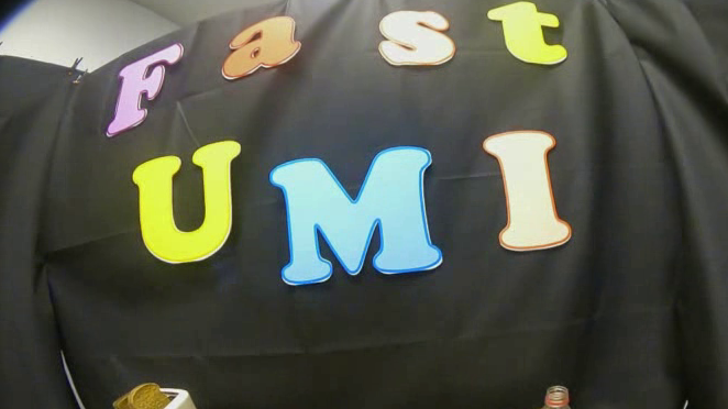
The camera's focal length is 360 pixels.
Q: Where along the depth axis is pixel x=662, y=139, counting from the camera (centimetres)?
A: Around 62.9 cm.
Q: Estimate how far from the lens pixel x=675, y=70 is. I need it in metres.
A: Estimated at 0.575 m.
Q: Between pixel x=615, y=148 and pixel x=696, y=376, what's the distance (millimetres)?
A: 623 mm or so.
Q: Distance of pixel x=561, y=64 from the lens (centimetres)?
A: Around 76.0 cm.
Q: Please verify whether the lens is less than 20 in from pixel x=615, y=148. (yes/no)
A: no
